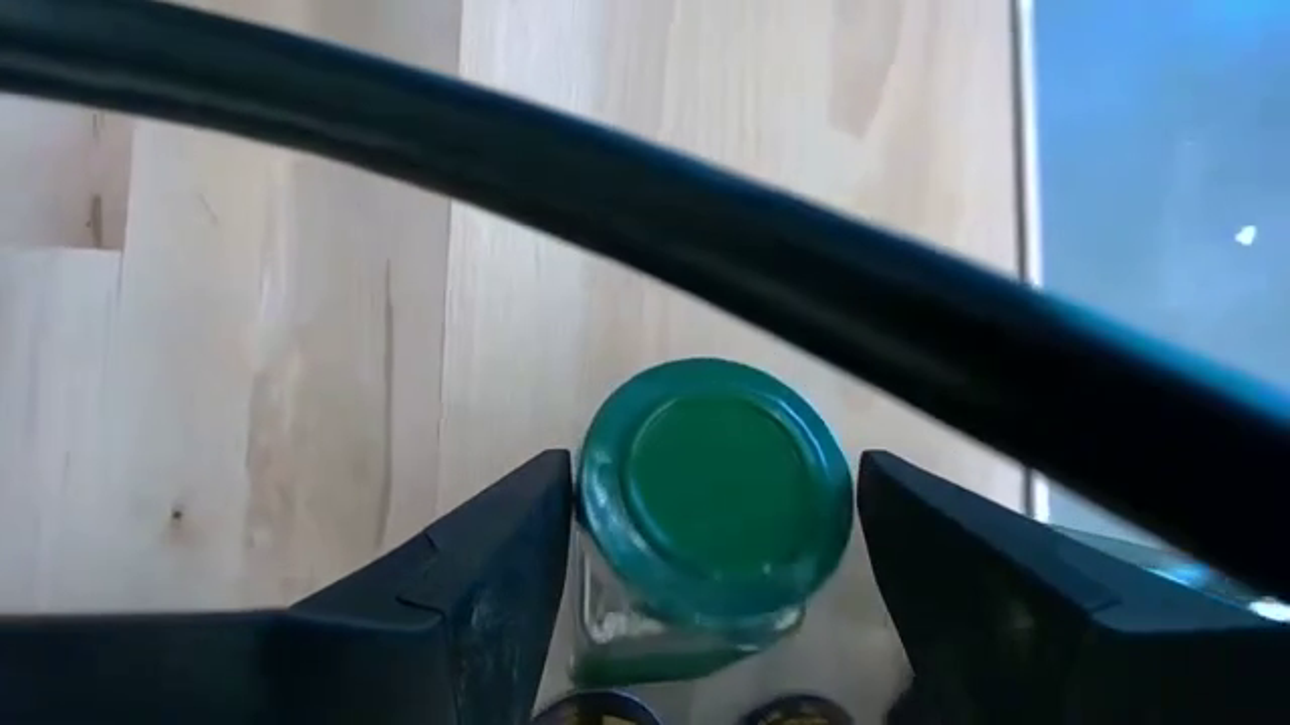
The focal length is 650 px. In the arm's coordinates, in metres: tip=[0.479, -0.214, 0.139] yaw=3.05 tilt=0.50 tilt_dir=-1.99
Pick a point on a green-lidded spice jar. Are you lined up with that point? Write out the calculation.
Green-lidded spice jar: at (714, 486)
Spot straight below the gripper: (717, 475)
Gap right in the picture ~ -0.002 m
Gap up in the picture ~ -0.001 m
Picture right, in the arm's axes = (cos(yaw), sin(yaw)) = (cos(3.05), sin(3.05)) = (-0.996, 0.091)
Picture up, in the arm's axes = (-sin(yaw), cos(yaw)) = (-0.091, -0.996)
Move = gap right * picture right + gap up * picture up = -0.002 * (-0.996, 0.091) + (-0.001) * (-0.091, -0.996) = (0.002, 0.001) m
Goal = tip + move = (0.479, -0.214) + (0.002, 0.001) = (0.481, -0.213) m
Length of the move = sqrt(0.002**2 + 0.001**2) = 0.002 m
Lined up (within 0.02 m)? 0.002 < 0.02, so yes
